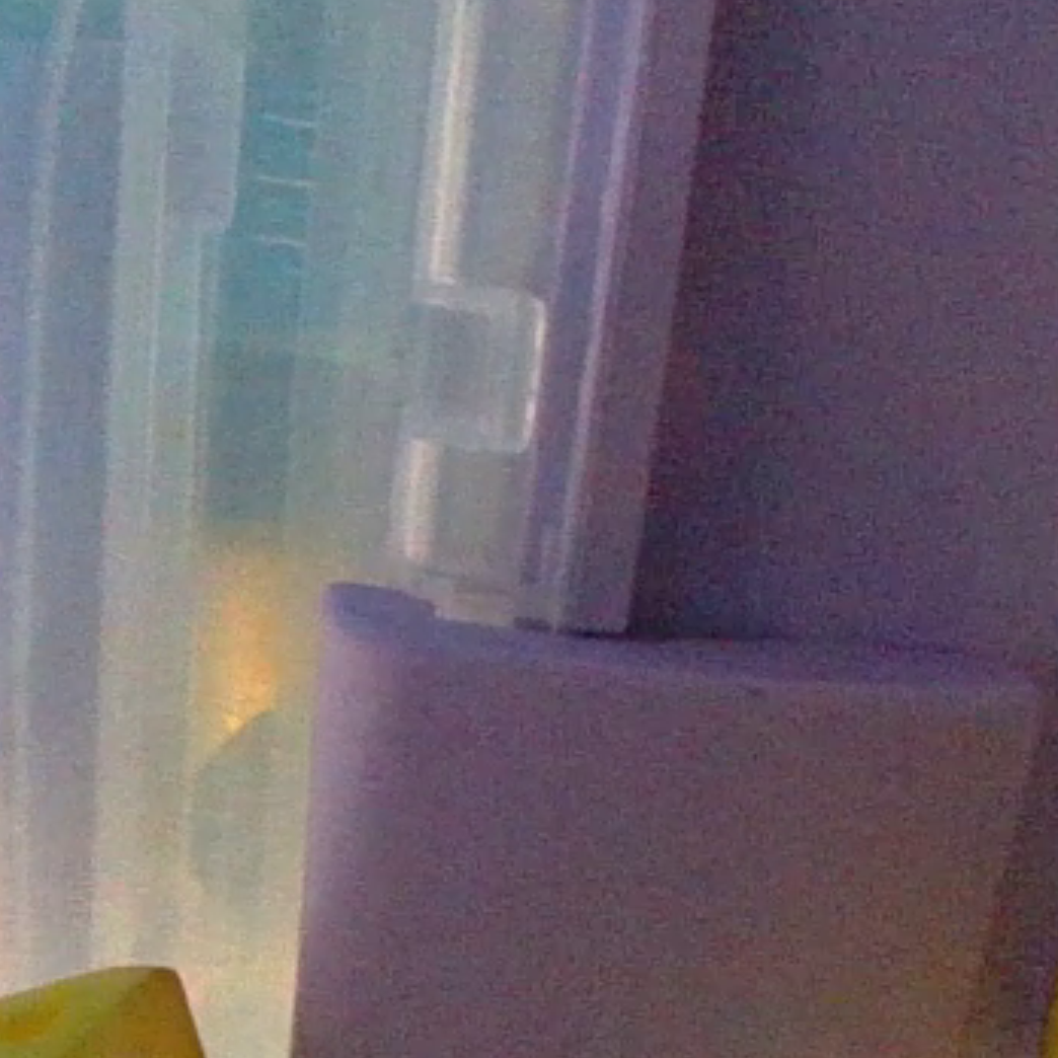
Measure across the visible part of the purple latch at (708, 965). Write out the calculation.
Physical size ≈ 5.2 cm
Opposite edges: (303, 919), (974, 996)
Size in pixels = √((974 − 303)² + (996 − 919)²) = 675 px
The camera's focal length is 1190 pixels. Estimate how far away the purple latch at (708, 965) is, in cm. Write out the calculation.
Distance = focal length × physical size / size in pixels = 1190 × 5.2 / 675 = 9.2 cm
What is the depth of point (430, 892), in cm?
8.7
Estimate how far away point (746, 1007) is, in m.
0.092
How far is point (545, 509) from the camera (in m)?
0.090
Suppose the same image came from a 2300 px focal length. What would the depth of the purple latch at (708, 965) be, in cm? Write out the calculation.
Distance = focal length × physical size / size in pixels = 2300 × 5.2 / 675 = 17.7 cm
